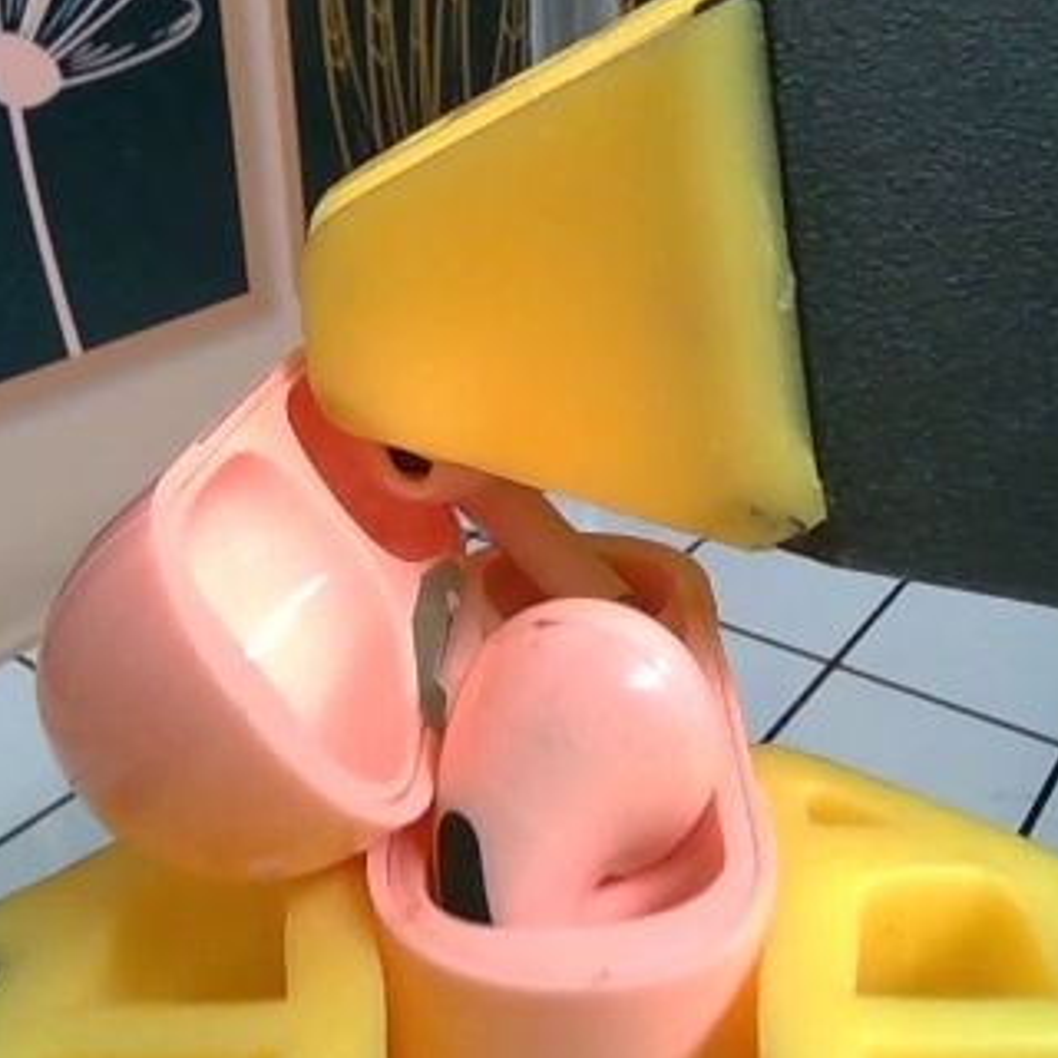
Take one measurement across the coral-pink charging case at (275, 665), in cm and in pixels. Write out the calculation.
True span ≈ 2.1 cm
Opposite edges: (122, 512), (421, 811)
Apparent span = sqrt((421 - 122)^2 + (811 - 512)^2) = 423 px
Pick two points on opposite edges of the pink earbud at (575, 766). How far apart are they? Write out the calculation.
True span ≈ 1.4 cm
Opposite edges: (441, 747), (712, 786)
Apparent span = sqrt((712 - 441)^2 + (786 - 747)^2) = 274 px
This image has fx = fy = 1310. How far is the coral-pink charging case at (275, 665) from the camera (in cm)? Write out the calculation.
Depth = focal length * true span / apparent span = 1310 * 2.1 / 423 = 6.5 cm
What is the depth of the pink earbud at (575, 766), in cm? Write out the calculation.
Depth = focal length * true span / apparent span = 1310 * 1.4 / 274 = 6.7 cm
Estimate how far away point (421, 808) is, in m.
0.068
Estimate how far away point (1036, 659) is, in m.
0.563
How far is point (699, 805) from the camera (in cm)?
6.8
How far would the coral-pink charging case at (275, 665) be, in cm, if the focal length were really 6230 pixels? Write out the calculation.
Depth = focal length * true span / apparent span = 6230 * 2.1 / 423 = 30.9 cm
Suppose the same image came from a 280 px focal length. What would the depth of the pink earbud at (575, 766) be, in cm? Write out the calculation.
Depth = focal length * true span / apparent span = 280 * 1.4 / 274 = 1.4 cm
